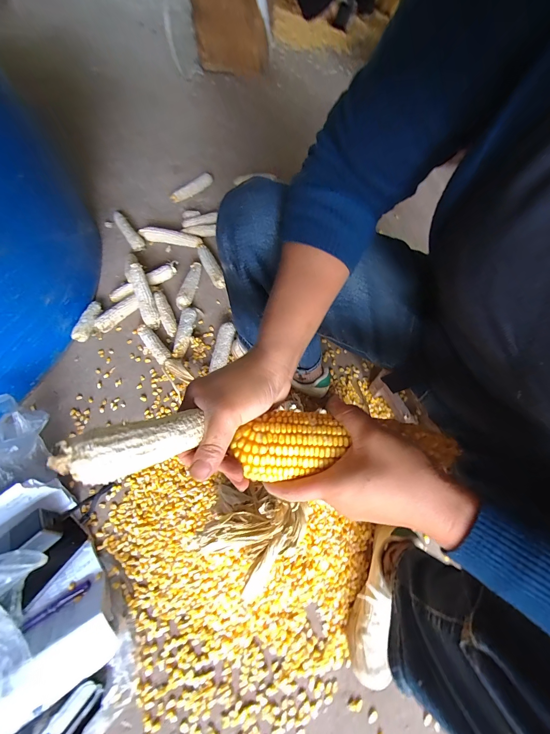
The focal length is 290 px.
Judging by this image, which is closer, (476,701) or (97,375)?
(476,701)

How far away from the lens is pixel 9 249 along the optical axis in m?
0.547

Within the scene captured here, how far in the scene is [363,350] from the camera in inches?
17.45

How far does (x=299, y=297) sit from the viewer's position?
257 millimetres

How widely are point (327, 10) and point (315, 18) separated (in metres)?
0.135

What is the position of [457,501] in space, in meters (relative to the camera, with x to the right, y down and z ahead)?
(0.120, 0.088, 0.190)

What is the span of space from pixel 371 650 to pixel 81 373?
803 millimetres

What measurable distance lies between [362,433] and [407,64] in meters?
0.257

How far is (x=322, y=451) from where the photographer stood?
0.233m

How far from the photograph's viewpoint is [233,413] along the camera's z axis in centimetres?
21.8

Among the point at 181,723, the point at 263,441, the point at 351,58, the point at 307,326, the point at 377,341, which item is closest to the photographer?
the point at 263,441

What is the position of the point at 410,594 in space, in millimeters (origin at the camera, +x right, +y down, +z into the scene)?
(178, 299, 380)

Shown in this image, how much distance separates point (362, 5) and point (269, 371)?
2675mm

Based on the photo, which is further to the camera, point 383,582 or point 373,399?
point 373,399

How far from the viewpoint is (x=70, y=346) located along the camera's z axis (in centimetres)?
71.9

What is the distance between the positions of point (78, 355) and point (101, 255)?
34.1 cm

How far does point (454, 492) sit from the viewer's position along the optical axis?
19.3 cm

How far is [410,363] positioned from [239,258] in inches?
10.69

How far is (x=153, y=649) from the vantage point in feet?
1.647

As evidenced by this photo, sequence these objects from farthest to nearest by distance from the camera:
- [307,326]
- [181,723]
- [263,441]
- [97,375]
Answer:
[97,375], [181,723], [307,326], [263,441]

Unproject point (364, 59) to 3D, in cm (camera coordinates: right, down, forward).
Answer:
(49.9, -171.6, 161.6)

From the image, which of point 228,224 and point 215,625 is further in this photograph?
point 215,625

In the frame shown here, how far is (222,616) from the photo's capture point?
1.697 ft
